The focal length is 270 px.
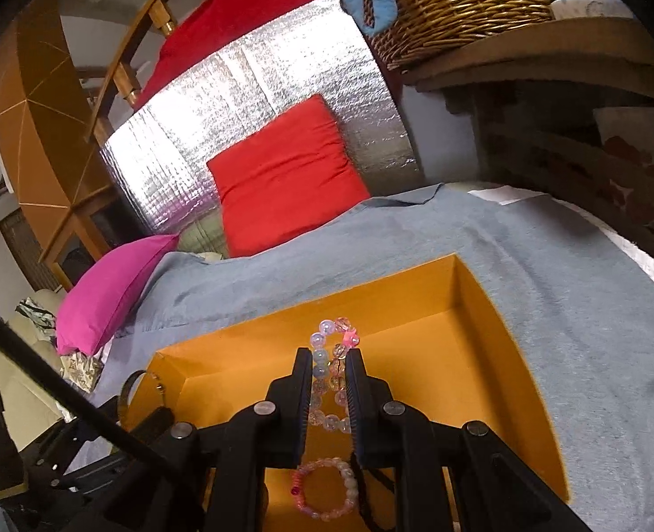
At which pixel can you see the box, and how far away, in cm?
[476, 309], 18.6 cm

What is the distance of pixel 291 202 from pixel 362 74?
0.442 m

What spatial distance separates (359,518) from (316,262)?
0.364 meters

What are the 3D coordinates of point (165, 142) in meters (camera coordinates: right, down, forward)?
(-0.546, -0.432, 0.745)

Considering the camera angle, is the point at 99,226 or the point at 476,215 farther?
the point at 99,226

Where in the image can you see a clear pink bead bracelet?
(334, 331)

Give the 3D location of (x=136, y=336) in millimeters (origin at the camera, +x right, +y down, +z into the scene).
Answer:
(-431, 152, 492)

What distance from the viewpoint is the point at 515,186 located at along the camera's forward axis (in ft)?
2.241

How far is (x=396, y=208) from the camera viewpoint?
19.51 inches

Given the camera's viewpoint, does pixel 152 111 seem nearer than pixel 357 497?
No

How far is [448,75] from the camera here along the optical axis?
0.424 meters

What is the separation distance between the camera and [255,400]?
0.246 meters

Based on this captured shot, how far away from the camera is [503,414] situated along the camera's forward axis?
13.5 cm

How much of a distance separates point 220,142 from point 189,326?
0.604 metres

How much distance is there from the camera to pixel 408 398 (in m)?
0.187

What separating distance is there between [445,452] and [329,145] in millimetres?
715

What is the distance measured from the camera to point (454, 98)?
2.194ft

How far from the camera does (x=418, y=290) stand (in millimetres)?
229

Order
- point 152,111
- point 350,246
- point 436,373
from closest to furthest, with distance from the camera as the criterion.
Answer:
point 436,373, point 350,246, point 152,111
